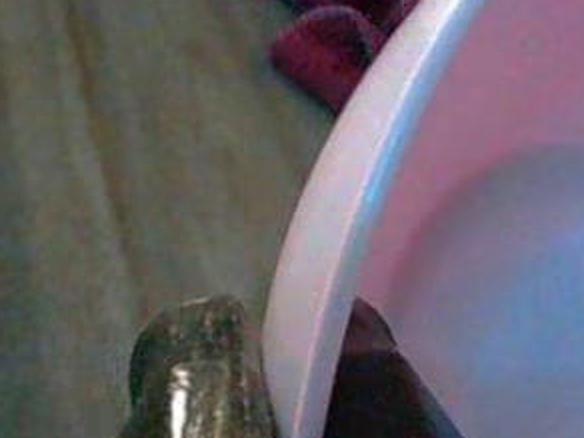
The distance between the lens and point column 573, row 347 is 5.1 inches.
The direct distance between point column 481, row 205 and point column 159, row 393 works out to 2.7 inches.
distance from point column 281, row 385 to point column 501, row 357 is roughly 2.5 inches
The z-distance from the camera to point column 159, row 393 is 2.7 inches.
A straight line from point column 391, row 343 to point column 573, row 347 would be 2.6 inches long.
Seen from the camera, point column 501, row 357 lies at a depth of 4.9 inches.
